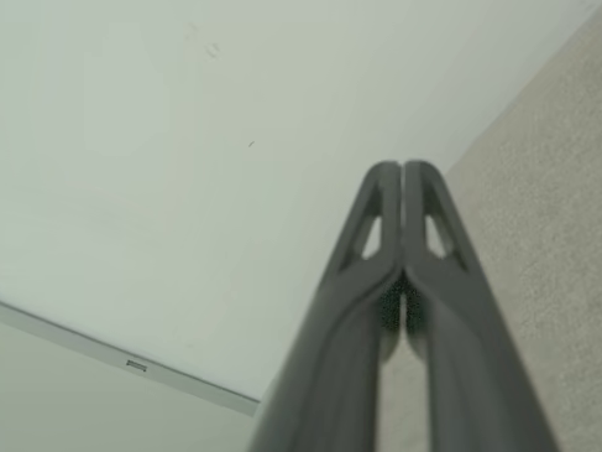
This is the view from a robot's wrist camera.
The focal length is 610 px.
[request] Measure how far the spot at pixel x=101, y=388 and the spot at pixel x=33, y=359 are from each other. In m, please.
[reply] Roughly 0.130 m
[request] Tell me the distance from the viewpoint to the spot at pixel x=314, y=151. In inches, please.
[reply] Roughly 30.2 in
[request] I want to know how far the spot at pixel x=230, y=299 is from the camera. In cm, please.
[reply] Roughly 102.5 cm
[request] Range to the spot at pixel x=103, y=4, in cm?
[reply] Roughly 68.9 cm
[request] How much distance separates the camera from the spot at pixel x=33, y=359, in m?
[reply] Roughly 1.210 m
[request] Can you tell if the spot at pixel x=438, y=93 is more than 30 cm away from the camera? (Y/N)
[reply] Y
